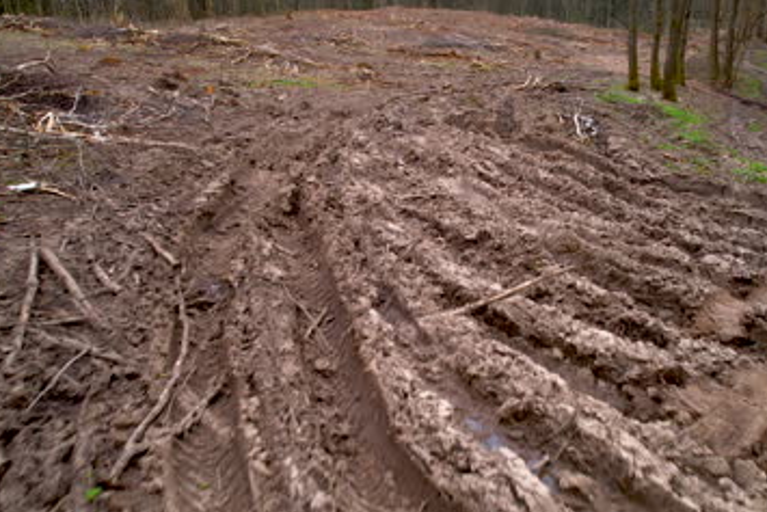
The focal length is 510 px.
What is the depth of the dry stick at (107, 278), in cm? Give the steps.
Endpoints: (91, 262), (120, 291)
Actual size ≈ 23.3 cm
Apparent size = sqrt((120 - 91)^2 + (291 - 262)^2) = 41 px
Depth = focal length * actual size / apparent size = 510 * 23.3 / 41 = 289.8 cm
